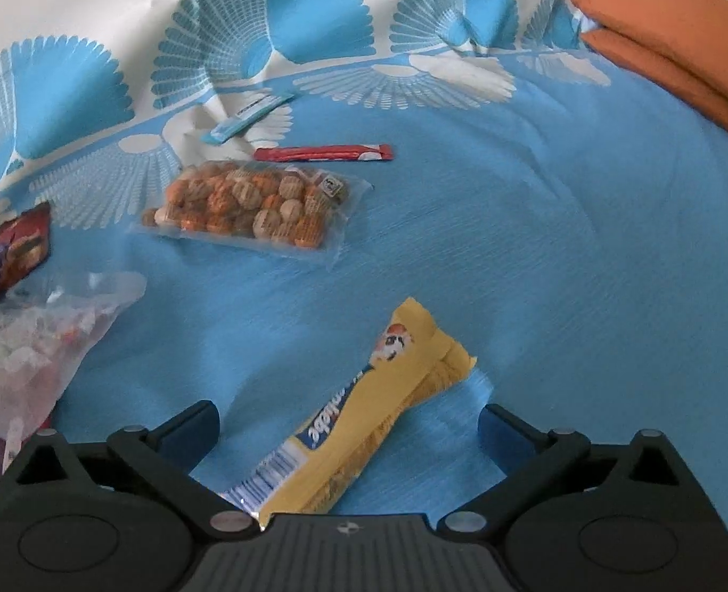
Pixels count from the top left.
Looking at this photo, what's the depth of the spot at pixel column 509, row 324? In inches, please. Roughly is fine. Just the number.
7
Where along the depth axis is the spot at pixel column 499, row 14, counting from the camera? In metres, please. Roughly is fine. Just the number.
0.48
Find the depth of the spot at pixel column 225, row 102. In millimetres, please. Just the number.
346
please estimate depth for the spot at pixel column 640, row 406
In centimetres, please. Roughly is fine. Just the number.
15
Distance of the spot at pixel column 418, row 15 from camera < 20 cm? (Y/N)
N.
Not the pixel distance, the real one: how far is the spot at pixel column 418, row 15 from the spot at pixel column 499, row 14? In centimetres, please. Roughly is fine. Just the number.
16
